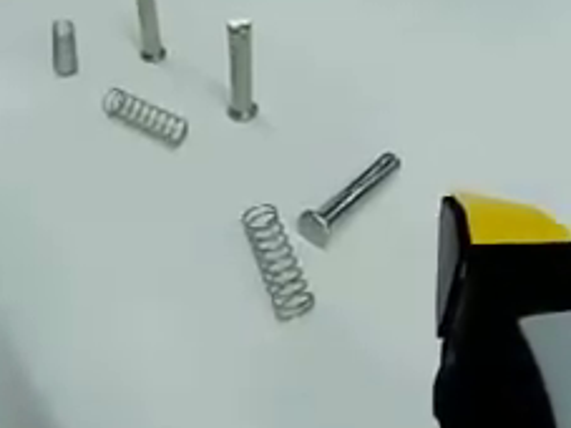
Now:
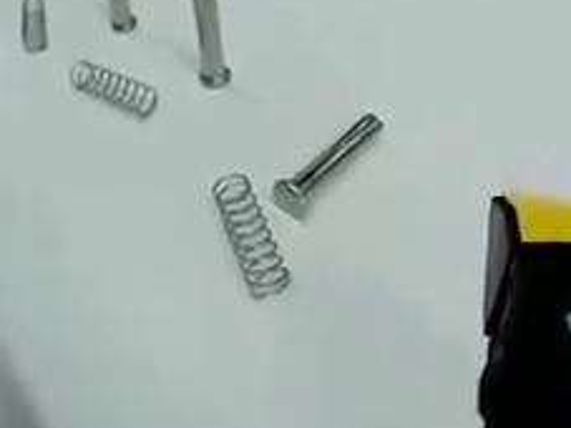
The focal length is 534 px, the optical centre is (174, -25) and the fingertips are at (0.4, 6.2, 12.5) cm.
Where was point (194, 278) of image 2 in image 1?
[222, 300]
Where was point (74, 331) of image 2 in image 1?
[101, 345]
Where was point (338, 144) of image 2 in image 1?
[360, 180]
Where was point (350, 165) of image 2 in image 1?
[371, 200]
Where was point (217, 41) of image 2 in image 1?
[248, 78]
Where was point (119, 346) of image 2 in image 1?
[146, 362]
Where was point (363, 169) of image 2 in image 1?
[382, 204]
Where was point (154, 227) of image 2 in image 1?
[183, 251]
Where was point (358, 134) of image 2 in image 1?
[379, 171]
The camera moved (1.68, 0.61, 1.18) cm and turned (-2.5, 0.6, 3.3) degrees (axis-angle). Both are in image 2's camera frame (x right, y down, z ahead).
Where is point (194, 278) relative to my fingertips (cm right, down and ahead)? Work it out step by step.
In image 1: (222, 300)
Lens distortion: too large to triangulate
Depth ≈ 17.5 cm
Right of the camera ≈ 0.8 cm
Down from the camera ≈ 11.2 cm
Offset = (right, down, depth) − fingertips = (0.8, 11.2, 17.5) − (0.4, 6.2, 12.5) = (0.4, 5.0, 5.0) cm
Between the fingers? no
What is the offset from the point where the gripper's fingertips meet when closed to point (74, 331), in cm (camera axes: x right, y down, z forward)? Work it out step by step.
In image 1: (101, 345)
Lens distortion: too large to triangulate
Depth ≈ 15.9 cm
Right of the camera ≈ -3.6 cm
Down from the camera ≈ 12.8 cm
Offset = (right, down, depth) − fingertips = (-3.6, 12.8, 15.9) − (0.4, 6.2, 12.5) = (-4.0, 6.6, 3.4) cm
Between the fingers? no
